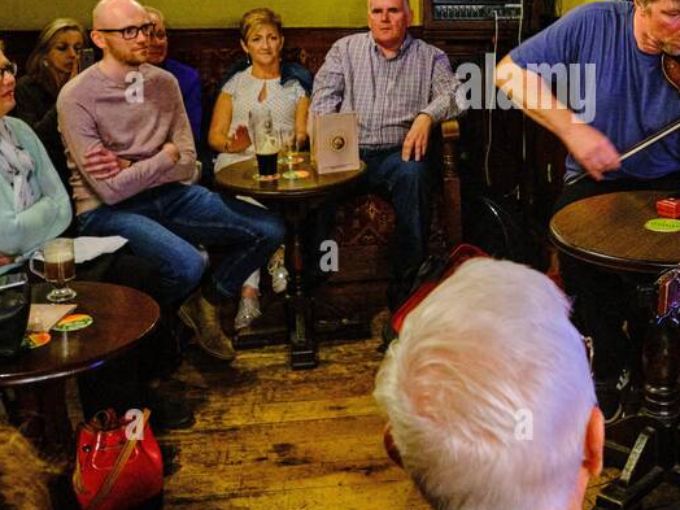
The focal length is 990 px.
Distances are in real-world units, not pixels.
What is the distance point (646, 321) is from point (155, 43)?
9.75 ft

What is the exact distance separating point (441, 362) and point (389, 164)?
3614mm

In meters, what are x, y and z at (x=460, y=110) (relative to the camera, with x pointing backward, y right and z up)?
(-4.93, 0.60, 0.72)

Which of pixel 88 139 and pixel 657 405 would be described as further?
pixel 88 139

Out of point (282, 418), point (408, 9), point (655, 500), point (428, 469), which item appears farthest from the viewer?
point (408, 9)

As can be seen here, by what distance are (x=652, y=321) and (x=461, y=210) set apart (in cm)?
184

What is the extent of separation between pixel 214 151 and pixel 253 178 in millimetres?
990

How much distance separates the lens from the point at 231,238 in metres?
4.51

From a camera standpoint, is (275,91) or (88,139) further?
(275,91)

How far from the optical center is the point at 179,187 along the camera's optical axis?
4535 millimetres

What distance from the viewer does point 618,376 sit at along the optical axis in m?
3.62

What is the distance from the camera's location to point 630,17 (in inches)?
136

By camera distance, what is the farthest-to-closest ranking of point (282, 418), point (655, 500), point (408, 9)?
point (408, 9) > point (282, 418) > point (655, 500)

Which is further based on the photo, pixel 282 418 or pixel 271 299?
pixel 271 299

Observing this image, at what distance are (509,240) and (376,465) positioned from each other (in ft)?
5.35

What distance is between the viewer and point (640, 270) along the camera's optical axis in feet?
8.42

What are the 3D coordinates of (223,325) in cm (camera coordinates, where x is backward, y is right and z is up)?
(-479, -51, -31)

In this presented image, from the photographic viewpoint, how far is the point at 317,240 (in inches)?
189

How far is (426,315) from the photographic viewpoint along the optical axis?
126 cm

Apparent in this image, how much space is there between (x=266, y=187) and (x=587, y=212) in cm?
153

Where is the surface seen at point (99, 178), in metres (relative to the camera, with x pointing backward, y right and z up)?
(-4.27, -0.96, 0.32)

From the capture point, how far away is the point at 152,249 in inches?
163

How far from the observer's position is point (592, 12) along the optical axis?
3.51 m
